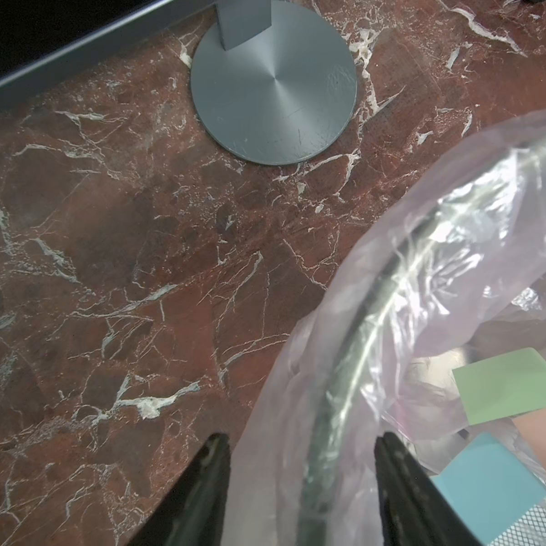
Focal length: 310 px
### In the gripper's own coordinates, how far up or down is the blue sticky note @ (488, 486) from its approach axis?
Down: 153 millimeters.

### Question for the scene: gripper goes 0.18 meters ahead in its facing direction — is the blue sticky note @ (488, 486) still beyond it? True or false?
False.

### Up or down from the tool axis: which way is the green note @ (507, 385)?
Down.

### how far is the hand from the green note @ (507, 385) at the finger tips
Approximately 178 millimeters.

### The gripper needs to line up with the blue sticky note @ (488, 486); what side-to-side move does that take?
Right: 142 millimeters.

